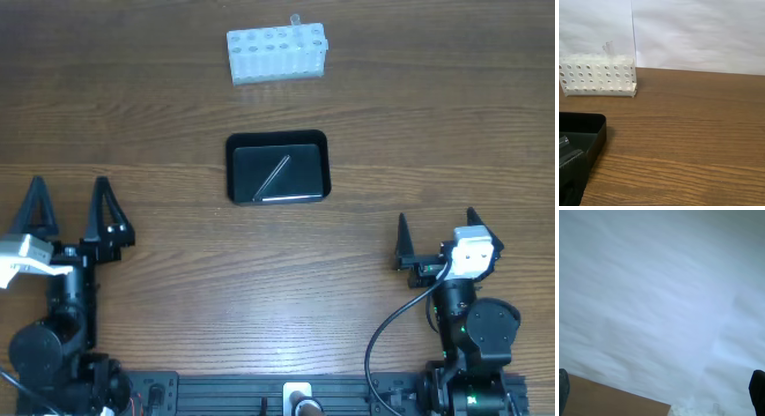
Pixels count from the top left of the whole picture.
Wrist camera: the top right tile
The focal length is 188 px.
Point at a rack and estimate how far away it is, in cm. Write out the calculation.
Location: (596, 76)
Opposite edges: (594, 95), (595, 54)
Span in pixels = √((595 − 594)² + (95 − 54)²) = 41 px
Real span ≈ 10.3 cm
Depth = focal length × real span / span in pixels = 188 × 10.3 / 41 = 47.2 cm
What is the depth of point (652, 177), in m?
0.284
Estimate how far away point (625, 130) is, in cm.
37.4
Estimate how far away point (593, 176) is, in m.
0.284
